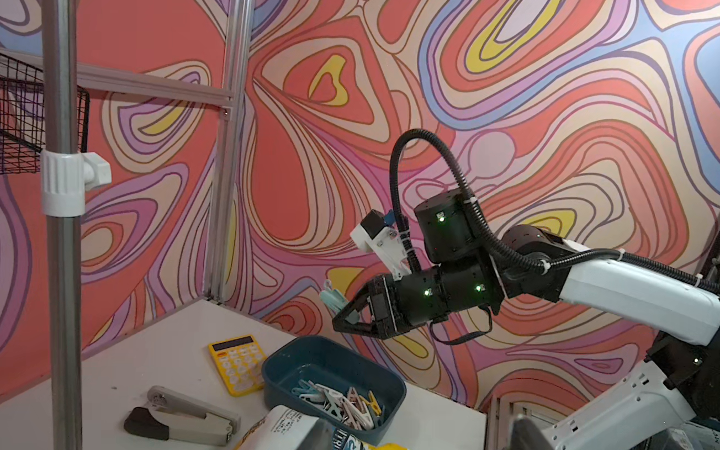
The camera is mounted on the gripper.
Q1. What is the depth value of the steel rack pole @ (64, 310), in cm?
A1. 39.3 centimeters.

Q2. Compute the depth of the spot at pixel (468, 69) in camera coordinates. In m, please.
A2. I'd estimate 0.677 meters.

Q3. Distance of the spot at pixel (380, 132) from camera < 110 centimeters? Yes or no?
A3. yes

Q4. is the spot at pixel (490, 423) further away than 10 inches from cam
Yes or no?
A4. yes

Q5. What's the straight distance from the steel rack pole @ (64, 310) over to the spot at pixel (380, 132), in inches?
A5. 21.8 inches or so.

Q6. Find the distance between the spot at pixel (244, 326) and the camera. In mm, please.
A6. The camera is 894 millimeters from the spot at pixel (244, 326).

